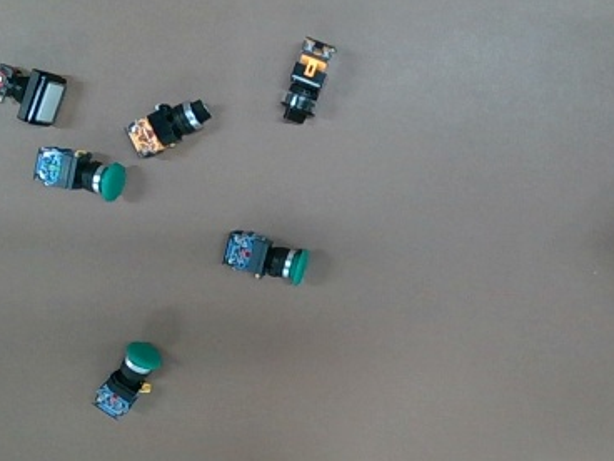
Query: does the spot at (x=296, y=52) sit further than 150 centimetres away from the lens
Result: Nope.
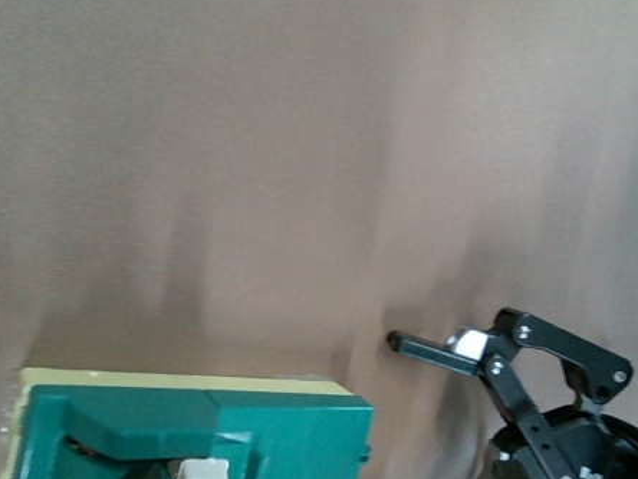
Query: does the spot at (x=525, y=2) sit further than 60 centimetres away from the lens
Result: Nope.
